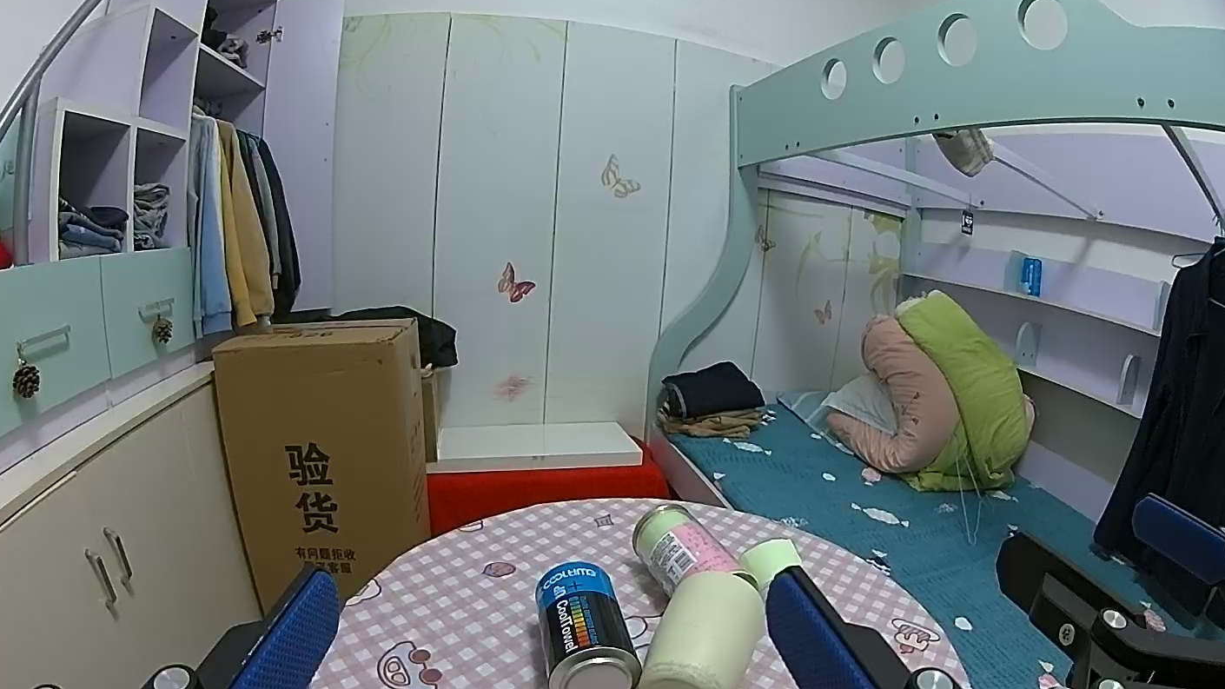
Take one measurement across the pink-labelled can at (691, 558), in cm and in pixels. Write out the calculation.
Physical size ~ 6.5 cm
Endpoints: (663, 588), (713, 537)
Apparent size = sqrt((713 - 663)**2 + (588 - 537)**2) = 71 px
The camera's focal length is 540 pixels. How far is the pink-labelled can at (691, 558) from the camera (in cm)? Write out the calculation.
Distance = focal length * physical size / apparent size = 540 * 6.5 / 71 = 49.4 cm
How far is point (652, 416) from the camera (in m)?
1.962
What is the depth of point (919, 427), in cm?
134.1
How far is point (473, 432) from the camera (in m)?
1.878
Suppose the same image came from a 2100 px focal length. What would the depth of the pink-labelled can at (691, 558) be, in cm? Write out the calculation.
Distance = focal length * physical size / apparent size = 2100 * 6.5 / 71 = 192.3 cm
